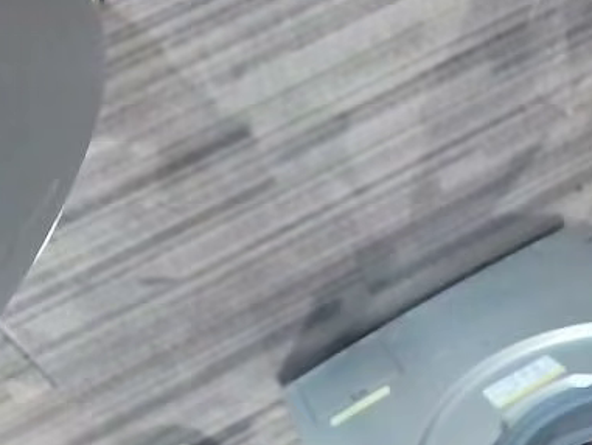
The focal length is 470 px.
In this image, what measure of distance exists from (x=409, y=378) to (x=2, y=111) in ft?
2.048

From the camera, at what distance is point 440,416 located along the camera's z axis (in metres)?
0.580

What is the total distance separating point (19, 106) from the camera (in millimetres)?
146

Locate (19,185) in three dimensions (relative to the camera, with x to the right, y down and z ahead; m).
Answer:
(-0.083, -0.010, 0.146)

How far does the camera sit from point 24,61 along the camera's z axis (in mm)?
152

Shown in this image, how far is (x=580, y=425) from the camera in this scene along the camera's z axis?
1.735 ft

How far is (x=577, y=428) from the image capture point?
0.528 meters

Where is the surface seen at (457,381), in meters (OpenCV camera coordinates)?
(0.221, 0.215, 0.611)

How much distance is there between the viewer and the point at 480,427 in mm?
544

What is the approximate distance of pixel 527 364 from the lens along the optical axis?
1.924ft

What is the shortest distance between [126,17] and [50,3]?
398mm

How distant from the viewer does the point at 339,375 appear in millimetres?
717

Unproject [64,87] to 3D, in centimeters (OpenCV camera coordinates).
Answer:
(-7.7, -4.4, 16.6)

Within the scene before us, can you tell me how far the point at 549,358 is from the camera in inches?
22.86
